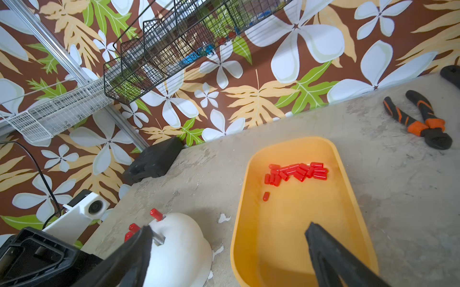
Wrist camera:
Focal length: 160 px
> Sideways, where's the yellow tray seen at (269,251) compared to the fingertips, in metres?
right by 0.063
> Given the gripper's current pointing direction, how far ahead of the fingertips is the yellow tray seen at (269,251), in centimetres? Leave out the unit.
9.8
